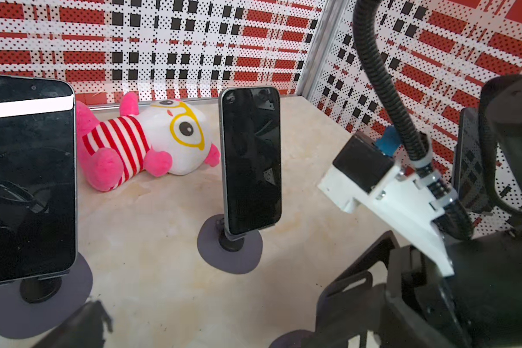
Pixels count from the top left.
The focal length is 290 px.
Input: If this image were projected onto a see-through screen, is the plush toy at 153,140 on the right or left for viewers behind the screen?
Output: Right
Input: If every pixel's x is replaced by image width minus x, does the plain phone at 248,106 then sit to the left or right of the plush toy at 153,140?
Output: Left
